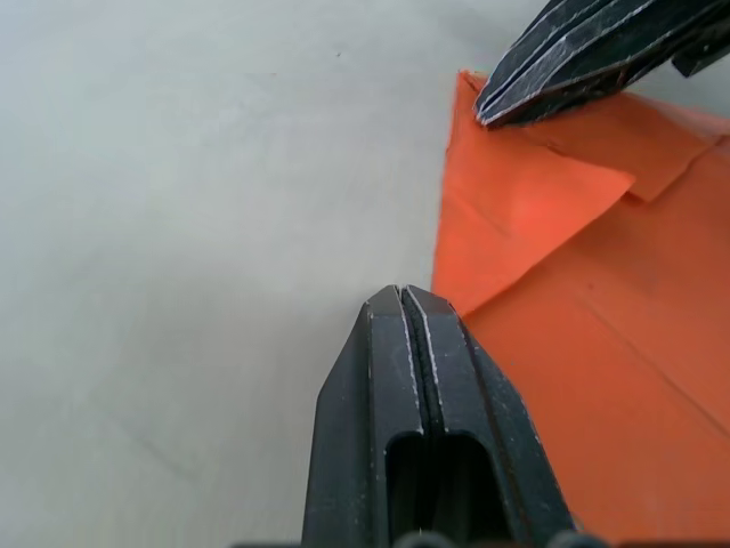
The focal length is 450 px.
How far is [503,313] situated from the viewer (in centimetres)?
10.4

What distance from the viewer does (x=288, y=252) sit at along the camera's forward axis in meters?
0.106

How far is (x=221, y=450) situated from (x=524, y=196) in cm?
9.2

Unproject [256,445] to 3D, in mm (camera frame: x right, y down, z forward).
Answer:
(-20, 32, 83)

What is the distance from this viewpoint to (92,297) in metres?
0.094

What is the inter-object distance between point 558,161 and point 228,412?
0.349 ft

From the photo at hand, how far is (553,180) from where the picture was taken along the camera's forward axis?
12.0 centimetres

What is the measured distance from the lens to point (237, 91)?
130 mm

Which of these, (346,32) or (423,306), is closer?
(423,306)

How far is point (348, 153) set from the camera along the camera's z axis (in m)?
0.124

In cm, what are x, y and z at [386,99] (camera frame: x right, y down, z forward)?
(0.6, -5.2, 13.6)

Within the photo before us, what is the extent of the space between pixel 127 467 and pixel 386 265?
0.067 metres

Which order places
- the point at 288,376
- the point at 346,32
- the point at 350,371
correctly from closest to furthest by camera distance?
1. the point at 350,371
2. the point at 288,376
3. the point at 346,32

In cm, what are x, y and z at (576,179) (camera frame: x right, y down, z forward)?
(5.6, -2.5, 11.9)

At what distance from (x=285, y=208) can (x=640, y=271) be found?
91 mm

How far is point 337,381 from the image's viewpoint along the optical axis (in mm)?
67

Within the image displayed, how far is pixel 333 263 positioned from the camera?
0.350 feet

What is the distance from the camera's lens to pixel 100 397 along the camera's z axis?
8.4 cm

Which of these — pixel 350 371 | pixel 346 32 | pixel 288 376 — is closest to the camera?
pixel 350 371

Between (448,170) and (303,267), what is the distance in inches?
2.02

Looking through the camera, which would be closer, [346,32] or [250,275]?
[250,275]

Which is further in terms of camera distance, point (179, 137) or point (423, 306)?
point (179, 137)

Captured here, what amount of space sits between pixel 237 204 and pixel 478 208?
0.198ft
